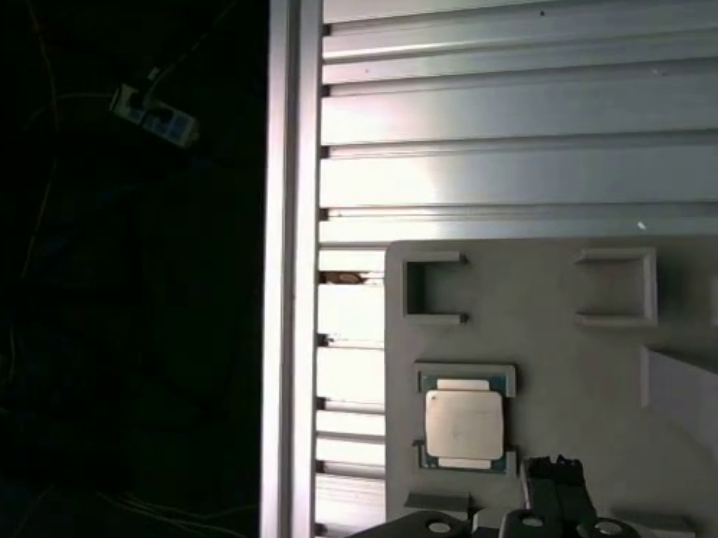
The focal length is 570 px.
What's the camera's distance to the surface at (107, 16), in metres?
1.277 metres
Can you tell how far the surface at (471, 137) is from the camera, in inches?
13.4 inches
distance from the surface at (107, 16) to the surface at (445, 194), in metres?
1.242 metres
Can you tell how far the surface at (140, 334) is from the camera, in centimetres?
124.1 centimetres
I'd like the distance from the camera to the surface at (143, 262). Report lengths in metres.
1.243 metres
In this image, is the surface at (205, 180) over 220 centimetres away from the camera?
no
